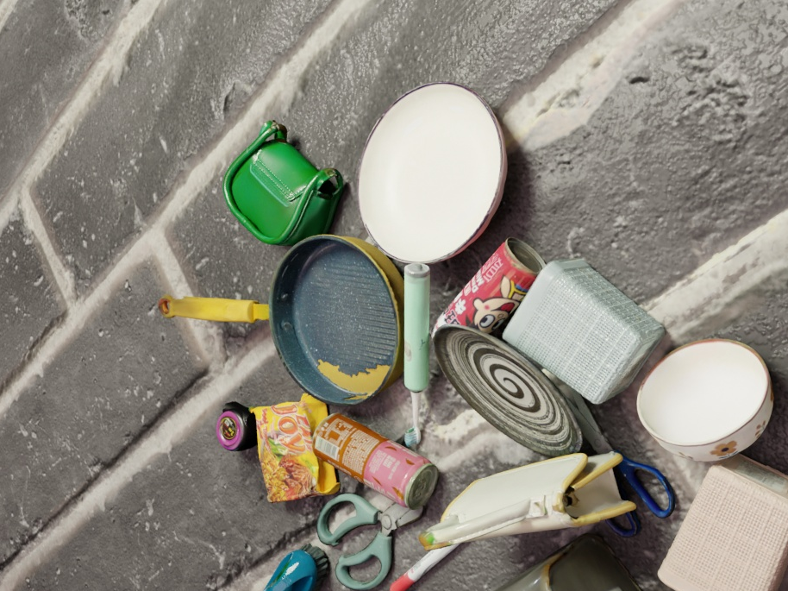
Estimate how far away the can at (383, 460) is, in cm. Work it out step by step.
Edges: (315, 429), (433, 492)
Real size across the view ≈ 15.1 cm
Size in pixels = √((433 - 315)² + (492 - 429)²) = 134 px
Focal length ≈ 790 px
Distance from the camera = focal length × real size / size in pixels = 790 × 15.1 / 134 = 89.0 cm
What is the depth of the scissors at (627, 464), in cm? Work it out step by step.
Edges: (556, 377), (622, 537)
Real size across the view ≈ 16.8 cm
Size in pixels = √((622 - 556)² + (537 - 377)²) = 173 px
Distance from the camera = focal length × real size / size in pixels = 790 × 16.8 / 173 = 76.7 cm
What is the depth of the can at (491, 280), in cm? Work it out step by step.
Edges: (515, 238), (436, 330)
Real size across the view ≈ 12.4 cm
Size in pixels = √((515 - 436)² + (330 - 238)²) = 121 px
Distance from the camera = focal length × real size / size in pixels = 790 × 12.4 / 121 = 81.0 cm
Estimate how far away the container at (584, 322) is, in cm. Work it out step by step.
Edges: (530, 287), (641, 368)
Real size across the view ≈ 12.7 cm
Size in pixels = √((641 - 530)² + (368 - 287)²) = 137 px
Distance from the camera = focal length × real size / size in pixels = 790 × 12.7 / 137 = 73.2 cm
